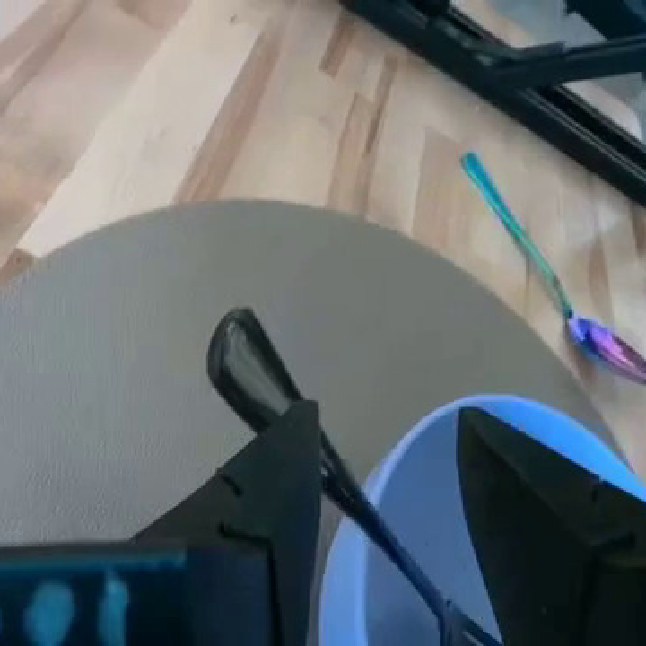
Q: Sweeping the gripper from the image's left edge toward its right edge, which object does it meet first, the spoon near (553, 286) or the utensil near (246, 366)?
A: The utensil
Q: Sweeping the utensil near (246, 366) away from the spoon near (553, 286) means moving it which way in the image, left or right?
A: Left
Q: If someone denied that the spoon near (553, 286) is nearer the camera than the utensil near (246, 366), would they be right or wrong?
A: Right
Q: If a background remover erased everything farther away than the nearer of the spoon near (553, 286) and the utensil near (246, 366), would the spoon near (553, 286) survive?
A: No
